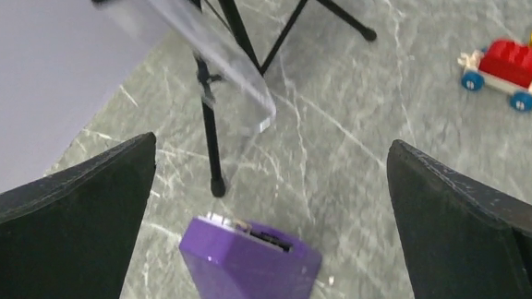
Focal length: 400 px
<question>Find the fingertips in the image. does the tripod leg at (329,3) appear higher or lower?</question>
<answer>The tripod leg at (329,3) is higher in the image.</answer>
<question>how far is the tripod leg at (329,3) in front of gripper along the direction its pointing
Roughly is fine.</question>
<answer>About 36 centimetres, forward only.</answer>
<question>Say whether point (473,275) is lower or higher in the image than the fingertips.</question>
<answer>In the image, point (473,275) appears lower than the fingertips.</answer>
